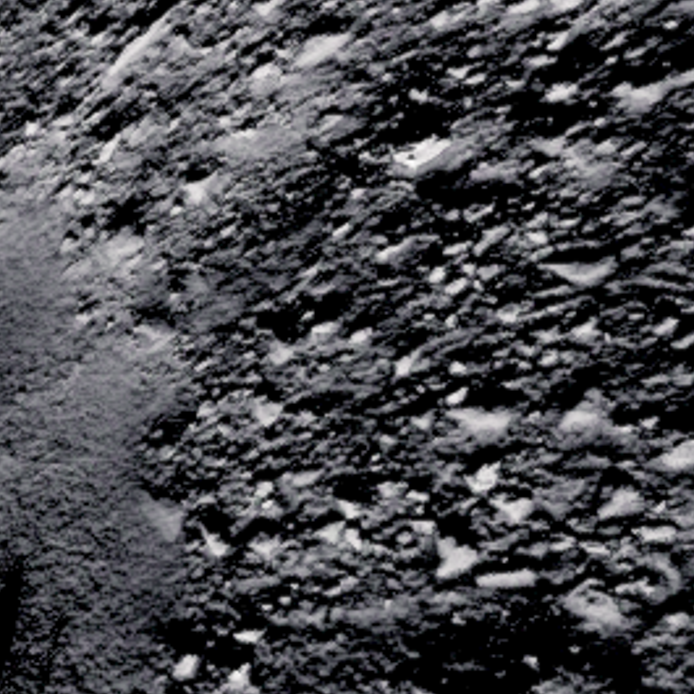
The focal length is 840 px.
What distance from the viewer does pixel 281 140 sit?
1.54m

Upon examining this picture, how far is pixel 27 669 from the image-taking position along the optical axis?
4.06 ft

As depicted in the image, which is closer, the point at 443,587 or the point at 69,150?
the point at 443,587

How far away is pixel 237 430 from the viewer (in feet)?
4.18

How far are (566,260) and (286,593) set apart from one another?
1.88 ft

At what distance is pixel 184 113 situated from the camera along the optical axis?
1720 millimetres

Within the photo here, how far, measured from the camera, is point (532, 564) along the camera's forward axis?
96 cm

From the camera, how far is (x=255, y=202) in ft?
4.93

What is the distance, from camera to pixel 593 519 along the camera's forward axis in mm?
960

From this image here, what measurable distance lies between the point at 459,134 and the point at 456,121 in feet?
0.09

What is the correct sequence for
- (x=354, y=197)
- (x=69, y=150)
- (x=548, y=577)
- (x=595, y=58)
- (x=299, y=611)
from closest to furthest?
(x=548, y=577) < (x=299, y=611) < (x=595, y=58) < (x=354, y=197) < (x=69, y=150)

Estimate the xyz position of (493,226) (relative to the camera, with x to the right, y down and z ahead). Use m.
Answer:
(0.20, -0.16, 1.23)

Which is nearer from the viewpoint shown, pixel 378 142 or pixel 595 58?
pixel 595 58

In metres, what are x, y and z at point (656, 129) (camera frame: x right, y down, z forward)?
(0.39, -0.27, 1.17)

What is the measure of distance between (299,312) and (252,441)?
0.22 metres

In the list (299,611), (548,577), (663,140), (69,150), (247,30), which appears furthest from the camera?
(69,150)

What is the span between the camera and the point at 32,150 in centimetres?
197

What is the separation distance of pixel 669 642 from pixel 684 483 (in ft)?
0.57

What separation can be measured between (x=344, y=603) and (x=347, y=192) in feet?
2.21

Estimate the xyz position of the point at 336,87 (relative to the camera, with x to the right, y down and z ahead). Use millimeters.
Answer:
(-28, -432, 1523)

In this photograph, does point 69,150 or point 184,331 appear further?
point 69,150

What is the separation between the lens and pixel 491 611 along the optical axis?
0.96 meters

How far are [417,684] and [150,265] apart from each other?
94 centimetres
